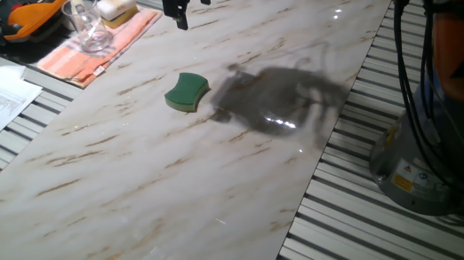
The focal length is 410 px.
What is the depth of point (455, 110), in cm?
54.4
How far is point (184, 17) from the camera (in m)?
0.783
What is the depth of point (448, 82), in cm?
51.7
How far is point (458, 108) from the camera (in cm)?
53.5
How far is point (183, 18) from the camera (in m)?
0.784
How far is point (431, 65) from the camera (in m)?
0.536
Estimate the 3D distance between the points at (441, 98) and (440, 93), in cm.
1.0
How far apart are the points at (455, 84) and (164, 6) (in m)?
0.500
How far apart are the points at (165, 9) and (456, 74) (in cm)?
49.7
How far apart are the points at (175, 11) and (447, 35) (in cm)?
45.9
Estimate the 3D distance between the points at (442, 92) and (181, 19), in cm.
47.8
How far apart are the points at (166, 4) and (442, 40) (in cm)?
47.1
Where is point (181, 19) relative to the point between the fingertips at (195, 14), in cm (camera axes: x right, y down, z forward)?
-1.9, 2.1, -5.1
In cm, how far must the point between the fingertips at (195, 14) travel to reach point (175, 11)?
9.3
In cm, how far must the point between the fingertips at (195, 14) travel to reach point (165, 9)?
9.4
